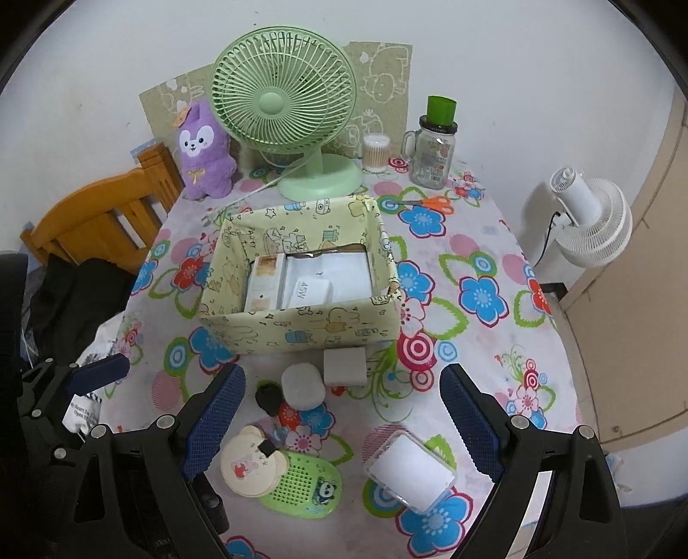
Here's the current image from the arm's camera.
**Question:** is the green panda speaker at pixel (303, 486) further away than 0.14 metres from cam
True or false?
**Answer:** True

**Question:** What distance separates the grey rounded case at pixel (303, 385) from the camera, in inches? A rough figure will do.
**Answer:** Somewhere near 11 inches.

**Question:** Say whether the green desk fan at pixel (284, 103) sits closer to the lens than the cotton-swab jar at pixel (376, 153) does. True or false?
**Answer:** True

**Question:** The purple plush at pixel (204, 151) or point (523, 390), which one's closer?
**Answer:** Looks like point (523, 390).

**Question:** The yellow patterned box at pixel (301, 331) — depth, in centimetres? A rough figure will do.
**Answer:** I'd estimate 26 centimetres.

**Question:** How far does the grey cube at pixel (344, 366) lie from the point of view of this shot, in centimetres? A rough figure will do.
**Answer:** Maybe 28 centimetres.

